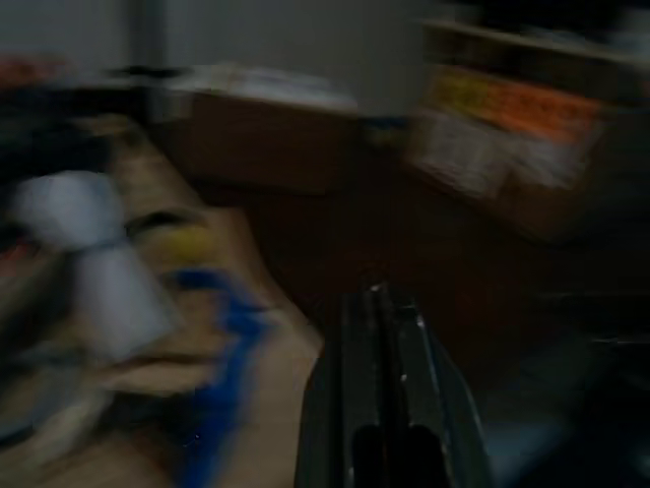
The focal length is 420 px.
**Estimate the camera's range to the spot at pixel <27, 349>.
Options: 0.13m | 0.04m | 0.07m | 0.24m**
0.24m

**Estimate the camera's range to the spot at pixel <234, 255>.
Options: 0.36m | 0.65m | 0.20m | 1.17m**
0.36m

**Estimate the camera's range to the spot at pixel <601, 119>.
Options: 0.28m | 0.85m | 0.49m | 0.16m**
0.49m

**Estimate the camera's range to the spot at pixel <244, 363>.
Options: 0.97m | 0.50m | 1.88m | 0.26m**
0.26m

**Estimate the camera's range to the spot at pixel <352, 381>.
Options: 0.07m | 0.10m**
0.07m

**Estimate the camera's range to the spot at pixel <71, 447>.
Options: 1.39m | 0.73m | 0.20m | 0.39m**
0.20m

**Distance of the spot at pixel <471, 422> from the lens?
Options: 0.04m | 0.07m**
0.07m

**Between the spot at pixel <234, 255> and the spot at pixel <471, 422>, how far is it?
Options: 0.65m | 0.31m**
0.31m

